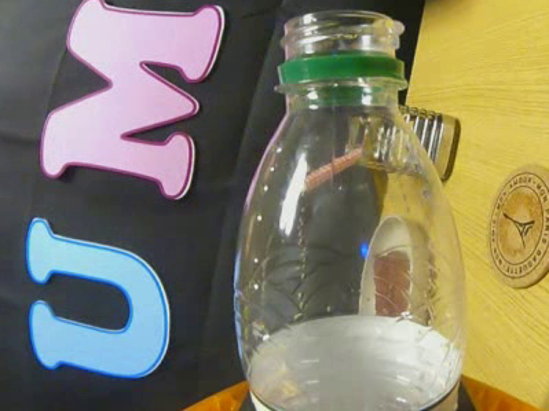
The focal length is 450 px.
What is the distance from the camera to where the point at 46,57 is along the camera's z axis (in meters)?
0.711

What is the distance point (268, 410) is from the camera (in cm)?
10.6

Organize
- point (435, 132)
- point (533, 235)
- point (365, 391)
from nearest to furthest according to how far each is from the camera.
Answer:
point (365, 391) < point (533, 235) < point (435, 132)

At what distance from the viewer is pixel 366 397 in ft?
0.315

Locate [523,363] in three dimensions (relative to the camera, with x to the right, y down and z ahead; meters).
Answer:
(0.159, 0.123, 0.248)

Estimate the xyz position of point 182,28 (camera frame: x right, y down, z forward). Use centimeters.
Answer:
(-16.7, -33.6, 69.6)

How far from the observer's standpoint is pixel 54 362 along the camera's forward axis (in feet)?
2.532

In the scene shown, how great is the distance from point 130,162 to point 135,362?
0.407 metres

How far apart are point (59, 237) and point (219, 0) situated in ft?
1.762

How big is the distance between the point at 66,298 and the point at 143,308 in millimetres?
155

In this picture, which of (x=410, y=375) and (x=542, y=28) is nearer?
(x=410, y=375)

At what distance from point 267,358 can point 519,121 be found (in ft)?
1.029

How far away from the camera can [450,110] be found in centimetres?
46.3

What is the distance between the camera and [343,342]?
0.098 m

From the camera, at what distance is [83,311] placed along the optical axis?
2.477ft

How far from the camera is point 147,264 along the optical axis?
2.426 ft

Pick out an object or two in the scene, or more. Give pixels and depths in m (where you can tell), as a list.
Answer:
- clear plastic bottle [352,293]
- small round wooden coaster [527,227]: 0.274 m

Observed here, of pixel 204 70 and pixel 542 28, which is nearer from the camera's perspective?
pixel 542 28
